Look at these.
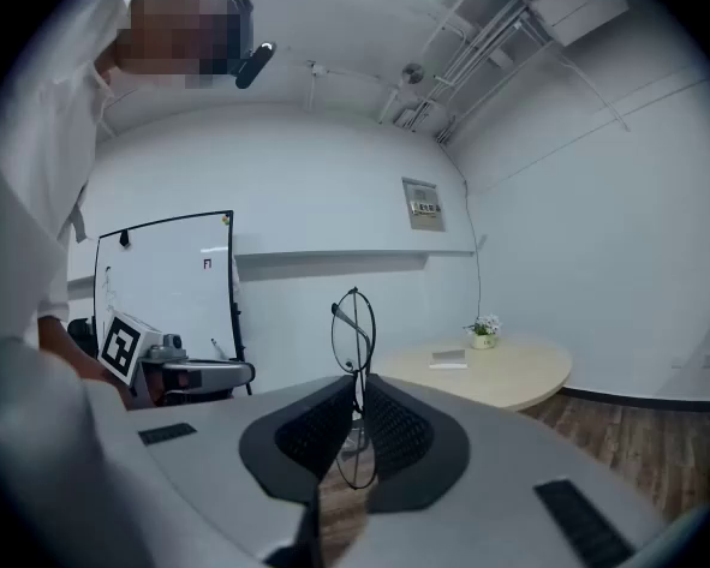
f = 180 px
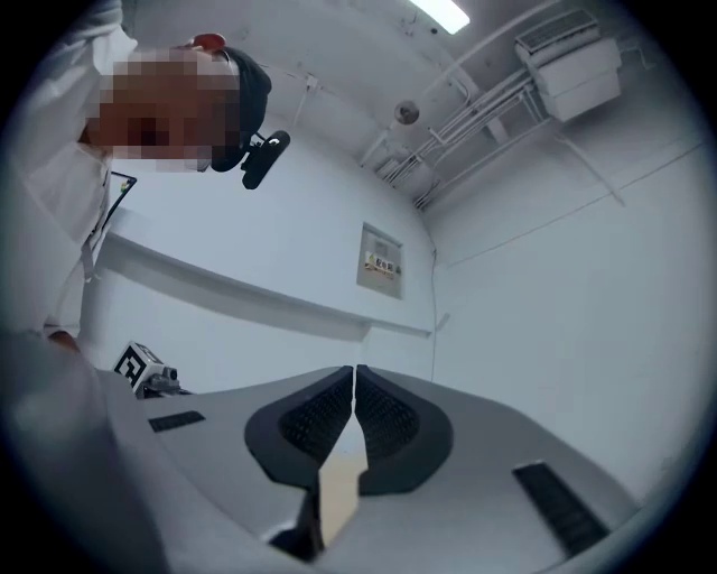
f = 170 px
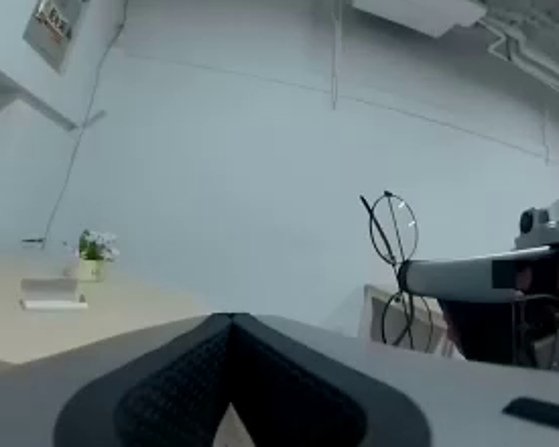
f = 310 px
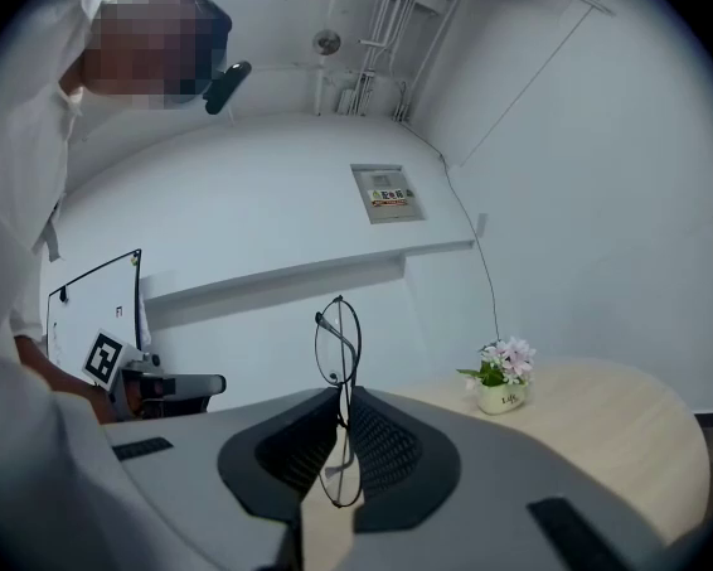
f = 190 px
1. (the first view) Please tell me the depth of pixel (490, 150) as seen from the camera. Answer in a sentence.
The z-distance from the camera to pixel (490, 150) is 1.47 meters.
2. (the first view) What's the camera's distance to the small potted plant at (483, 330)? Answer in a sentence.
The small potted plant at (483, 330) sits 0.85 meters from the camera.
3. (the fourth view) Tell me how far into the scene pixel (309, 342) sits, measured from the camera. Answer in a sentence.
Measured from the camera, pixel (309, 342) is 1.07 meters away.
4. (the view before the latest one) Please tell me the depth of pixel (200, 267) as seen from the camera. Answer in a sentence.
Relative to the camera, pixel (200, 267) sits at a depth of 2.13 meters.
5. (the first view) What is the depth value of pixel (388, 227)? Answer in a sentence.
Along the camera's viewing axis, pixel (388, 227) is 1.50 meters out.
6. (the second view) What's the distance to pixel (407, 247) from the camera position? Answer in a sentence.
Measured from the camera, pixel (407, 247) is 1.63 meters away.
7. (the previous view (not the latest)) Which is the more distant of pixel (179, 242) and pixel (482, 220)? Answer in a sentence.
Of the two, pixel (179, 242) and pixel (482, 220), the farther is pixel (482, 220).
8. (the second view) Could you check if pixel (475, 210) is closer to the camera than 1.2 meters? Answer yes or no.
no
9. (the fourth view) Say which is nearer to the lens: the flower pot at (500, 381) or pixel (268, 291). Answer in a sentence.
Looking at the flower pot at (500, 381) and pixel (268, 291), the camera sits closer to the flower pot at (500, 381).
